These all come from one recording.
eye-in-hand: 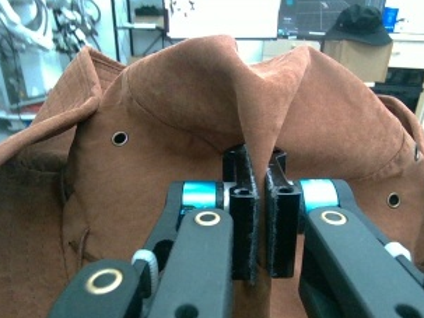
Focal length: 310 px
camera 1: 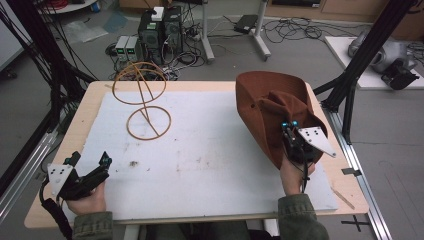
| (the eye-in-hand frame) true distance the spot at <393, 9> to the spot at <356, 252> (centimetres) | 283.3 |
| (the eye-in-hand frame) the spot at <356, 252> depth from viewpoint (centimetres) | 5.9 |
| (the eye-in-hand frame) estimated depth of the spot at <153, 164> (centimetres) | 17.2 |
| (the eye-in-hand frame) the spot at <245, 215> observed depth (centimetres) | 8.4 |
